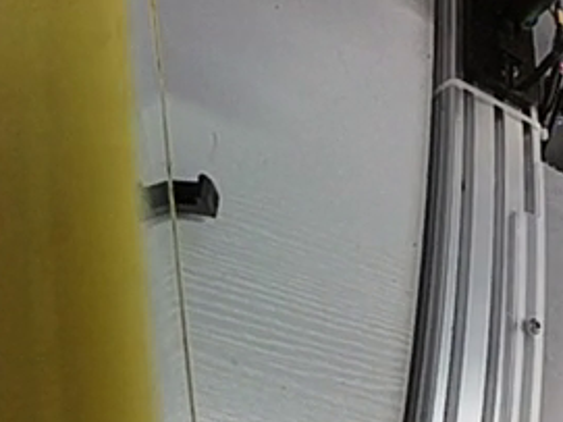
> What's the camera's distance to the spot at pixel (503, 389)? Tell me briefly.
Maybe 42.1 cm.
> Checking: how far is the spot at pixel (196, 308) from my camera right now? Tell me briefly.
About 36.1 cm.
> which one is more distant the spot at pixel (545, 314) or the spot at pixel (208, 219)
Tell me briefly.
The spot at pixel (545, 314), by depth.
